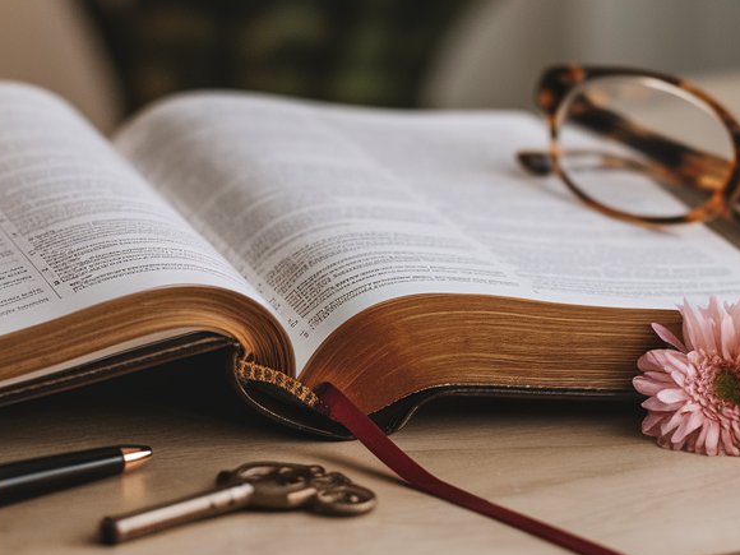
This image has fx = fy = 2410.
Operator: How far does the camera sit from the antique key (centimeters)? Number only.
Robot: 63.0
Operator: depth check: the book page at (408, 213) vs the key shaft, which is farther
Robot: book page
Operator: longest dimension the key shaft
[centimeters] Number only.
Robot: 4.1
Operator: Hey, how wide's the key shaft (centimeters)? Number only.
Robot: 0.7
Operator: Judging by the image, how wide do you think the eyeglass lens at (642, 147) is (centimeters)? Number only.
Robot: 4.4
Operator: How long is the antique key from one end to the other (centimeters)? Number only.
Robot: 7.1
